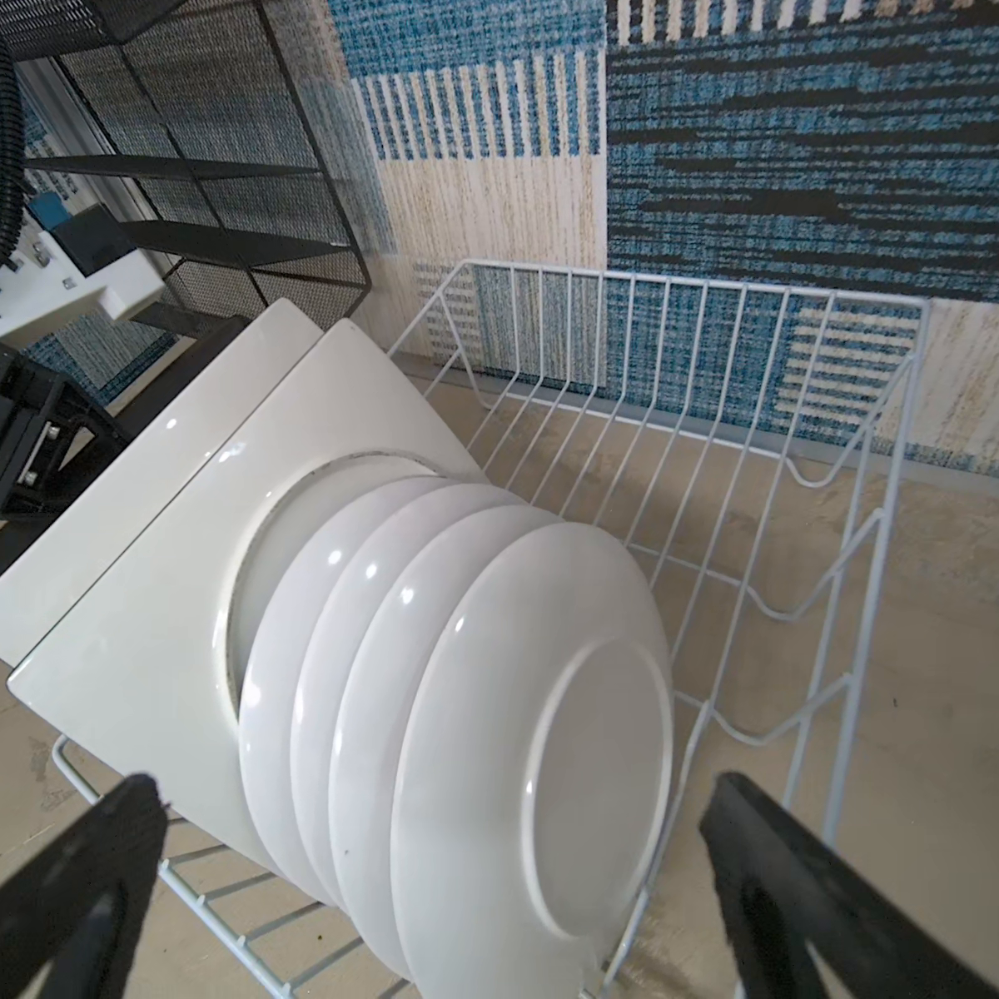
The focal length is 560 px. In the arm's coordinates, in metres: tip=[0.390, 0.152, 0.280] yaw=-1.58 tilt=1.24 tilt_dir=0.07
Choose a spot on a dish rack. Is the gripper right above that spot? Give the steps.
Dish rack: pixel (705, 284)
Going straight down, the gripper lands at: (530, 948)
Error right in the picture ≈ 0.162 m
Error up in the picture ≈ 0.326 m
Picture right, in the arm's axes = (cos(yaw), sin(yaw)) = (cos(-1.58), sin(-1.58)) = (-0.009, -1.000)
Picture up, in the arm's axes = (-sin(yaw), cos(yaw)) = (1.000, -0.009)
Move = error right × picture right + error up × picture up = 0.162 × (-0.009, -1.000) + 0.326 × (1.000, -0.009) = (0.325, -0.165) m
Target = tip + move = (0.390, 0.152) + (0.325, -0.165) = (0.715, -0.013) m
Distance to move = √(0.325² + (-0.165)²) = 0.364 m
Lined up (within 0.02 m)? 0.364 ≥ 0.02, so no
